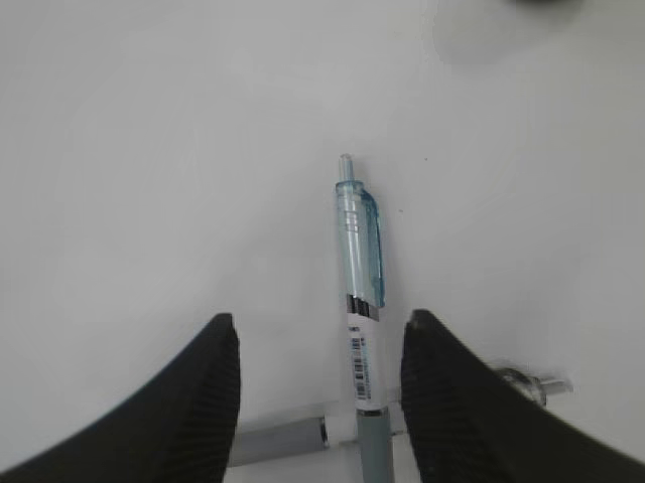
What depth would a depth sensor at the camera report for pixel (395,178)?
Answer:
20.0 cm
How far into the scene is pixel (614,267), counting from the camera?
Answer:
20.0 cm
Depth estimate for pixel (361,405), please.
Answer:
18.0 cm
How much distance lies between pixel (395,178) and pixel (365,275), point to point?
Answer:
4.2 cm
How far away does pixel (602,339) sit from the point where this was shot?
Answer:
20.0 cm
How far away from the viewer does pixel (365,275) sit?
Answer:
18.7 cm
Q: distance between pixel (340,396) and pixel (602,339)?
Answer:
10.7 cm
